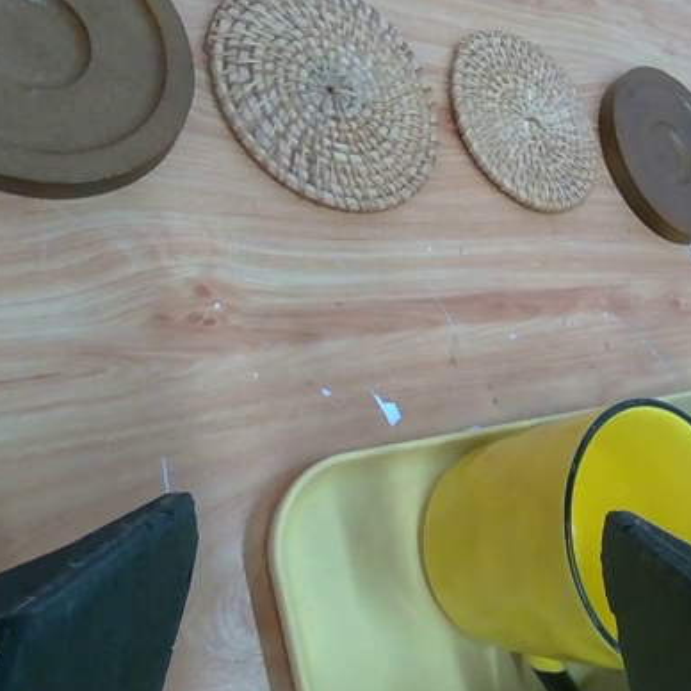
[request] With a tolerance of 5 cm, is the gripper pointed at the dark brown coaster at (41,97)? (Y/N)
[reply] N.
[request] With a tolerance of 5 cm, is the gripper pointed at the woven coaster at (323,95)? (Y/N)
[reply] Y.
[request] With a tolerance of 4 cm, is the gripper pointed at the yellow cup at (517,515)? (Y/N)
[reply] N.
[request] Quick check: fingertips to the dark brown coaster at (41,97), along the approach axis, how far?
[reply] Approximately 14.3 cm.
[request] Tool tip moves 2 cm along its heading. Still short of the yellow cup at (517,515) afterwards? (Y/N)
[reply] Y.
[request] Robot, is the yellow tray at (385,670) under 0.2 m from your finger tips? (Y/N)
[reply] Y.
